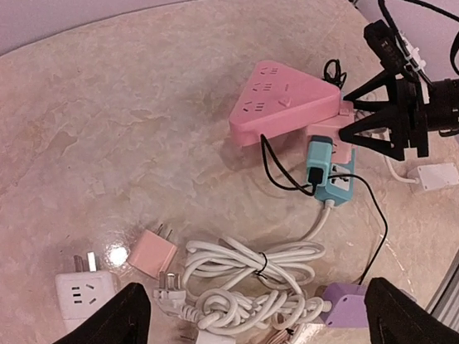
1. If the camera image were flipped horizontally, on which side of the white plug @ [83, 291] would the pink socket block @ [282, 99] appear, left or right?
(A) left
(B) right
(A)
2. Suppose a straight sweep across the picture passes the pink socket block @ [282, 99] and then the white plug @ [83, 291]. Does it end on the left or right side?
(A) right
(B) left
(B)
